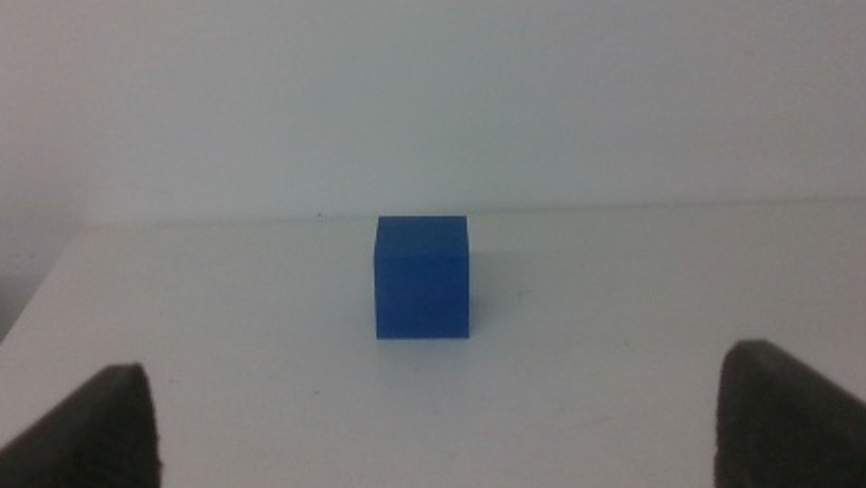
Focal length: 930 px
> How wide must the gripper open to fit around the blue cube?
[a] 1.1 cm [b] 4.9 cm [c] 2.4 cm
[b]
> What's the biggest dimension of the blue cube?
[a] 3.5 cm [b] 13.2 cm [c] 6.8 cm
[c]
